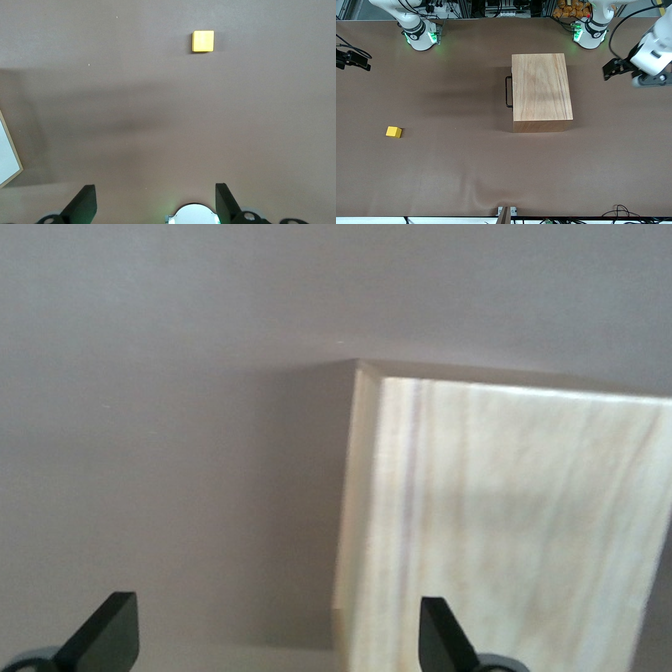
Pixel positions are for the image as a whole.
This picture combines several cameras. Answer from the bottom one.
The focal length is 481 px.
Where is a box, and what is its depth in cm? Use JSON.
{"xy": [504, 550], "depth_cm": 41.3}
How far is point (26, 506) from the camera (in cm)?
62.7
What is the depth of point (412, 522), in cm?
40.6
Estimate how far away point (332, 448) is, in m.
0.61
